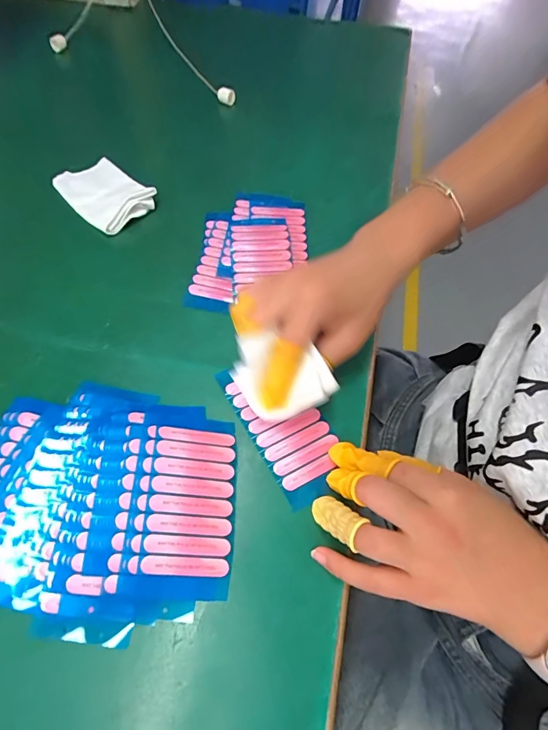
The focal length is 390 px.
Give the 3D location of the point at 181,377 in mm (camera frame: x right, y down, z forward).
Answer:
(-73, 11, 298)

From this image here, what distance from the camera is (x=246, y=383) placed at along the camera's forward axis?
0.263 meters

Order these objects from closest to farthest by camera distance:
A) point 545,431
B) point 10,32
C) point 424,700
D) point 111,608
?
point 111,608 < point 545,431 < point 424,700 < point 10,32

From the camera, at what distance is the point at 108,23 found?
0.594 metres

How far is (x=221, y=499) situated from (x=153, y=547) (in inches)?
1.96

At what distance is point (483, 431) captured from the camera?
284mm

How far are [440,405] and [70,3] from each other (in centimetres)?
74.9

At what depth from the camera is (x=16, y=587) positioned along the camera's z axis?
20.2cm

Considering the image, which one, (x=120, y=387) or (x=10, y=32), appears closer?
(x=120, y=387)

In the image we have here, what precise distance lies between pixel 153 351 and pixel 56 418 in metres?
0.088

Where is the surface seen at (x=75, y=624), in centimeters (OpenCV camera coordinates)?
(-11.4, 14.8, 20.0)

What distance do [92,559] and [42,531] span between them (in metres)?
0.035

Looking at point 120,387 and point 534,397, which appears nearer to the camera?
point 534,397

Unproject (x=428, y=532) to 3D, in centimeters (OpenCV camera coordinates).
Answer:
(8.2, 9.1, 20.7)

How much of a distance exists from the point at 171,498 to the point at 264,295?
148 millimetres

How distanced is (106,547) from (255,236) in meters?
0.285

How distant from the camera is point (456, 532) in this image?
0.671 ft

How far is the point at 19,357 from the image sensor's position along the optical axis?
296 mm

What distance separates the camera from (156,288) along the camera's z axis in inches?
13.96

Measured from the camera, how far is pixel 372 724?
270 millimetres

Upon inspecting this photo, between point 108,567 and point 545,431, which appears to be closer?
point 108,567

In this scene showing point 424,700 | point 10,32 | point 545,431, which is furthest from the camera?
point 10,32

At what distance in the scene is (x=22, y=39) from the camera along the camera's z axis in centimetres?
56.7
